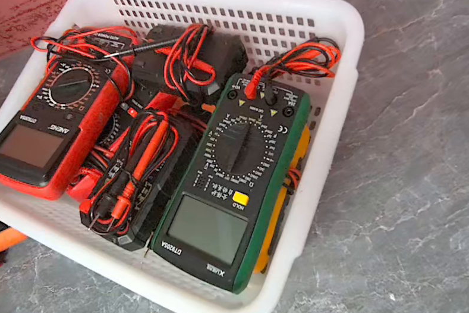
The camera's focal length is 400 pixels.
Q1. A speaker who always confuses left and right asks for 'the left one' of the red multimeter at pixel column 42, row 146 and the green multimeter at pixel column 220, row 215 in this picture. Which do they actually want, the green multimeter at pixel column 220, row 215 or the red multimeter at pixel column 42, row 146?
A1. the green multimeter

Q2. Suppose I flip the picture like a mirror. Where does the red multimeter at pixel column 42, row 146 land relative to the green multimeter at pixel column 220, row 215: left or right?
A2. right

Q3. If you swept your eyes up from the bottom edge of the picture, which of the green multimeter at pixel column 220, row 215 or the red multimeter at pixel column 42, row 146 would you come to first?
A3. the green multimeter

